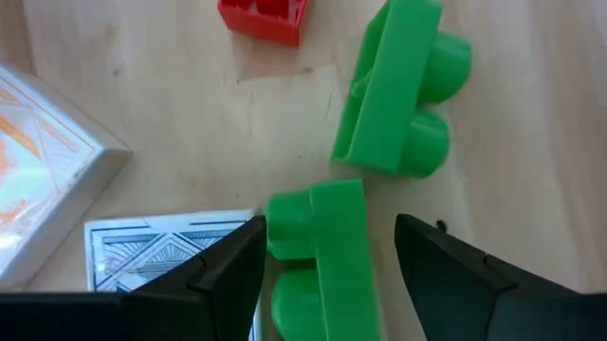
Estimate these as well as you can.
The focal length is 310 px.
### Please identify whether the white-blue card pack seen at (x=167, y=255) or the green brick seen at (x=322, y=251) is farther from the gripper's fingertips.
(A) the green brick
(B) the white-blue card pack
(B) the white-blue card pack

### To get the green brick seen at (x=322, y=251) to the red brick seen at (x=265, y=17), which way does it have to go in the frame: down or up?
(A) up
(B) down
(A) up

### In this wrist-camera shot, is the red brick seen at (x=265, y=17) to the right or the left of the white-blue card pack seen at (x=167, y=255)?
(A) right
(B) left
(A) right

